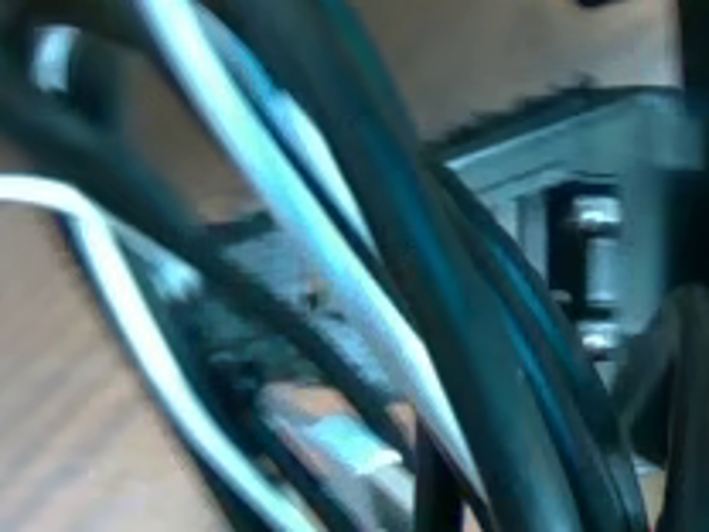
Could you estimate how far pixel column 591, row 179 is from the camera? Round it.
18 centimeters
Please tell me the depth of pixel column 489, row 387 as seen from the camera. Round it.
8 centimeters
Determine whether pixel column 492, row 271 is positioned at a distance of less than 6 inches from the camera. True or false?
True
